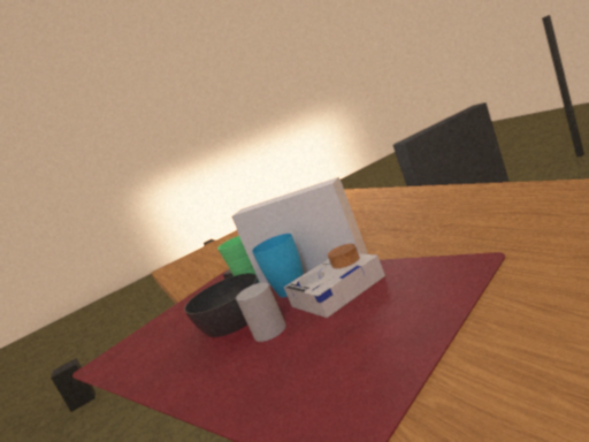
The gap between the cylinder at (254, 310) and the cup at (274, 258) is 7.1 cm.
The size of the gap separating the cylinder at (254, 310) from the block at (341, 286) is 3.5 cm.
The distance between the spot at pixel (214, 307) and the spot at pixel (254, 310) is 19.2 cm.
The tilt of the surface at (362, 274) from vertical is 1°.
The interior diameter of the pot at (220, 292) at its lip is 12.5 cm.
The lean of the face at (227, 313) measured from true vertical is 9°.
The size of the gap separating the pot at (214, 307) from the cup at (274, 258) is 1.1 cm.
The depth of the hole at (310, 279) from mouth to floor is 1.4 cm.
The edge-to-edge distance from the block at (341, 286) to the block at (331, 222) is 1.1 cm.
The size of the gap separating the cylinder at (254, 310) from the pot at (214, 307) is 2.6 cm.
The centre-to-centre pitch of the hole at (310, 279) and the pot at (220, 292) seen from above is 15.4 cm.
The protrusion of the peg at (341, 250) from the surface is 2.0 cm.
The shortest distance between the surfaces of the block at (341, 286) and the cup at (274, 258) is 2.7 cm.
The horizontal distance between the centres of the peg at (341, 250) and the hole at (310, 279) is 6.2 cm.
